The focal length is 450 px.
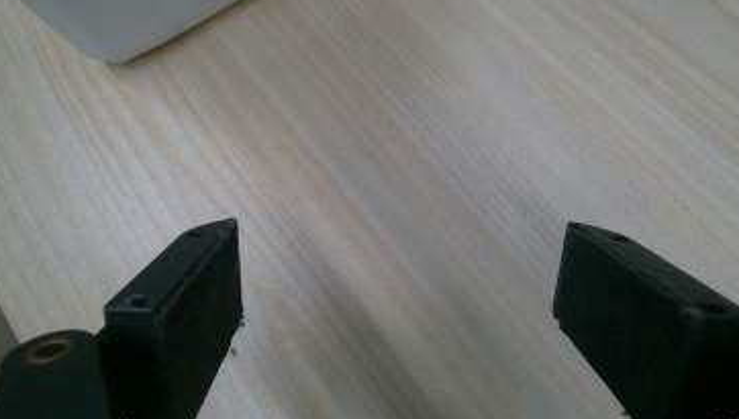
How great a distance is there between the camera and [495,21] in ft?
0.52

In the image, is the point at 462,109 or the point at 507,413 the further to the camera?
the point at 462,109

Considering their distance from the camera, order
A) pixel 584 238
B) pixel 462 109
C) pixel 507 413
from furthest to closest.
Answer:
pixel 462 109, pixel 507 413, pixel 584 238

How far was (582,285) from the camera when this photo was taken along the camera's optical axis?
0.09 m

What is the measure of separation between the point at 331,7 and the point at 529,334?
130 millimetres

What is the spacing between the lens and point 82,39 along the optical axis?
0.447ft

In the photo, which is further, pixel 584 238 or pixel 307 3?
pixel 307 3

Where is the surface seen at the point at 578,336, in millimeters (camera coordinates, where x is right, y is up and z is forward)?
(43, -26, 92)

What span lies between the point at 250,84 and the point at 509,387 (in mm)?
128

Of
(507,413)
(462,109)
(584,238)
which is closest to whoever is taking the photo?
(584,238)

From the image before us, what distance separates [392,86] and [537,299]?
83mm

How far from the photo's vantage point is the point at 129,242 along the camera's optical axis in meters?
0.14

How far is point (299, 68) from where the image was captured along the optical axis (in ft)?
0.51

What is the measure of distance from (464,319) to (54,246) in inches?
5.22

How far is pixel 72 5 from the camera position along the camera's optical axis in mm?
123

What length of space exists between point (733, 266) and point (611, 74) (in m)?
0.07

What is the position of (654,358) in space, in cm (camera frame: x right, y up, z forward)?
(4.5, -2.4, 7.1)

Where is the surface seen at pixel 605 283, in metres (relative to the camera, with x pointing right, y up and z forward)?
(0.044, -0.014, 0.083)

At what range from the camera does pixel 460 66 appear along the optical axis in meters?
0.15

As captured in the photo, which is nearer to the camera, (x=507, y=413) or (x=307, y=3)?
(x=507, y=413)

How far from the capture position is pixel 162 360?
6.3 cm

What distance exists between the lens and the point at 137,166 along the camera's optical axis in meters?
0.15
